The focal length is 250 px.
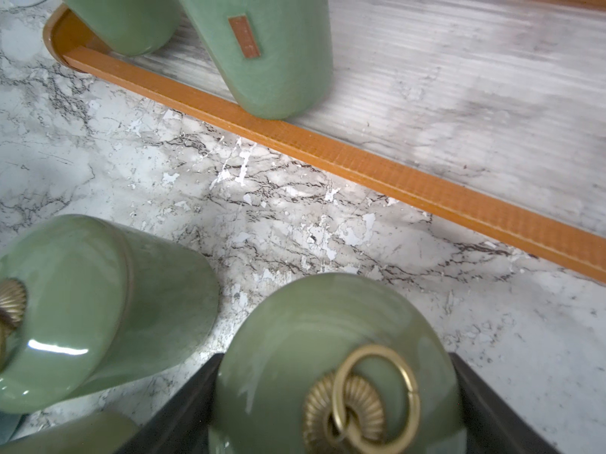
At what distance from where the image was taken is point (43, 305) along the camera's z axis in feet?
0.329

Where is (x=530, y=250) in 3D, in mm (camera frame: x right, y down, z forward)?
(118, 11, 121)

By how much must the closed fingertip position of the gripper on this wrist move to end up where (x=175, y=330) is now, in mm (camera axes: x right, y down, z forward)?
(-77, 1, 47)

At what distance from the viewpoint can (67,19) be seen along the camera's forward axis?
0.243 meters

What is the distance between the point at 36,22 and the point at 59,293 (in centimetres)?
39.5

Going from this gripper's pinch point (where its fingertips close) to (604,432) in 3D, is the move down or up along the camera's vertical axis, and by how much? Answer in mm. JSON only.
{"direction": "down", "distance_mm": 45}

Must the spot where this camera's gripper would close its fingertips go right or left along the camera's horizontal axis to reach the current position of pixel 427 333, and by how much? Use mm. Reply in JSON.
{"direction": "right", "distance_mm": 25}

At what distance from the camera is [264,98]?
0.533 ft

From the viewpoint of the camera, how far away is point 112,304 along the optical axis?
0.346 feet

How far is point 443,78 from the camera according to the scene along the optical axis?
17.9 centimetres

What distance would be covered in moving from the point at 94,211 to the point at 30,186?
0.256 feet

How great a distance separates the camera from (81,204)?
9.16 inches

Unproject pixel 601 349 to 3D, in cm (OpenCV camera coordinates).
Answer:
(15.8, 6.0, 11.9)

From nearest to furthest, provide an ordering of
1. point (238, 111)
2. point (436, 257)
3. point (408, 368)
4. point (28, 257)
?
1. point (408, 368)
2. point (28, 257)
3. point (436, 257)
4. point (238, 111)

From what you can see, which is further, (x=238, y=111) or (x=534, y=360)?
(x=238, y=111)

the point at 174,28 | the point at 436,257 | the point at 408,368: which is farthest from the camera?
the point at 174,28

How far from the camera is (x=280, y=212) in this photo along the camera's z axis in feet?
0.609

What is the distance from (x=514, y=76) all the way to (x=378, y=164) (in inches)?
4.83

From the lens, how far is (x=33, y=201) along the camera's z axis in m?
0.246

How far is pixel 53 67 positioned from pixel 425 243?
15.79 inches

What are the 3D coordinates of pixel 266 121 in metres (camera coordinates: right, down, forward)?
(-0.024, -0.069, 0.182)

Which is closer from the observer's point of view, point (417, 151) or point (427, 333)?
point (427, 333)

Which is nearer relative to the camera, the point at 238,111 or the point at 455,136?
the point at 455,136

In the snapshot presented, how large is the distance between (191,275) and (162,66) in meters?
0.195

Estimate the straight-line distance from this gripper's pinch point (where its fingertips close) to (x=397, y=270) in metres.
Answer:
0.082

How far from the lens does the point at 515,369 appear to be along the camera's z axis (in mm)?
127

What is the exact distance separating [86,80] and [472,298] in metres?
0.386
